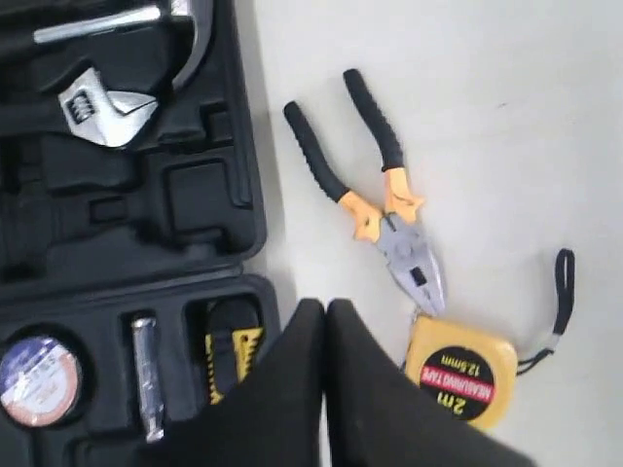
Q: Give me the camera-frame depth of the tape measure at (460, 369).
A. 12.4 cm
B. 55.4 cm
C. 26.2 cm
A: C. 26.2 cm
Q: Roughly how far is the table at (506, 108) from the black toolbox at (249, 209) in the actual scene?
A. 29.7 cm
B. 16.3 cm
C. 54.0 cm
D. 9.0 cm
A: B. 16.3 cm
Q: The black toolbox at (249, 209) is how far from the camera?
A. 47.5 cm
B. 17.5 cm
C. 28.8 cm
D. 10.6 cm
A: C. 28.8 cm
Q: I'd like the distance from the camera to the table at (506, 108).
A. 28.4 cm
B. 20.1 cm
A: A. 28.4 cm
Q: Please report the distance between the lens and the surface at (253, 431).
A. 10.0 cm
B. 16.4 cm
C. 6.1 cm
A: C. 6.1 cm
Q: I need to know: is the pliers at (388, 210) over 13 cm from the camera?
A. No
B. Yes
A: B. Yes
